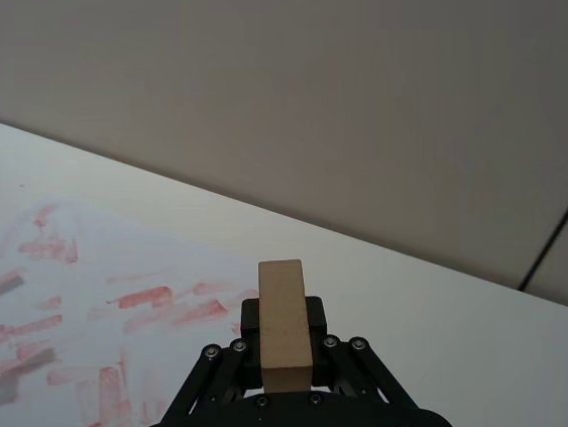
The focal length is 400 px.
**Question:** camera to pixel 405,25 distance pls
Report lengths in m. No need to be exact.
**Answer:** The camera is 0.31 m from pixel 405,25.

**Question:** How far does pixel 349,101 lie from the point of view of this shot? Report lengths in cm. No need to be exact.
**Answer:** Around 36 cm.

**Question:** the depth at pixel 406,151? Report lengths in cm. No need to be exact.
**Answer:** Maybe 36 cm.

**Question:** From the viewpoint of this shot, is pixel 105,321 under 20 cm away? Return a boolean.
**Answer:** false

